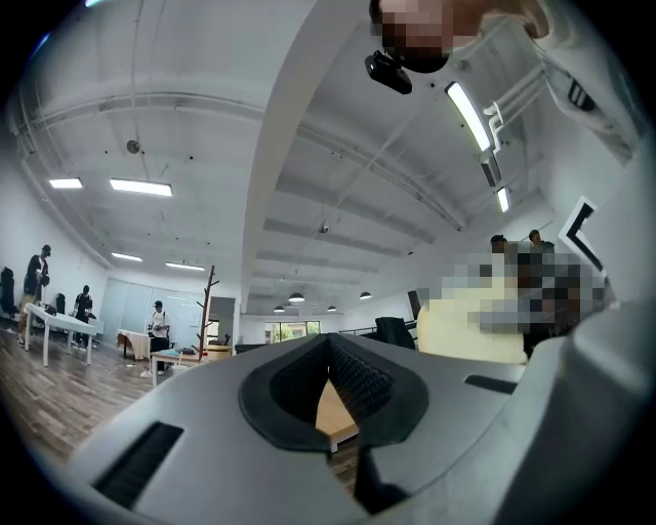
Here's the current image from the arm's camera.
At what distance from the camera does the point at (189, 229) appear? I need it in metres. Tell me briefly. Approximately 3.41 m.
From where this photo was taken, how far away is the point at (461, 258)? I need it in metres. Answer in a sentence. That's 4.51 m.
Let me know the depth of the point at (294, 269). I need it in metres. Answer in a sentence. It's 5.91 m away.
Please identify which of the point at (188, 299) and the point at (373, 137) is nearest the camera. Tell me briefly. The point at (373, 137), I think.
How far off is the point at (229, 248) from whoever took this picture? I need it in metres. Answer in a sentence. I'd estimate 4.48 m.
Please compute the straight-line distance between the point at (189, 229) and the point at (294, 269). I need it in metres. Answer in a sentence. It comes to 3.77 m.
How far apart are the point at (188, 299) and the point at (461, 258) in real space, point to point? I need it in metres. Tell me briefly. Roughly 9.67 m.
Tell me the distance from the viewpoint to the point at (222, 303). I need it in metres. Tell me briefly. About 5.07 m.
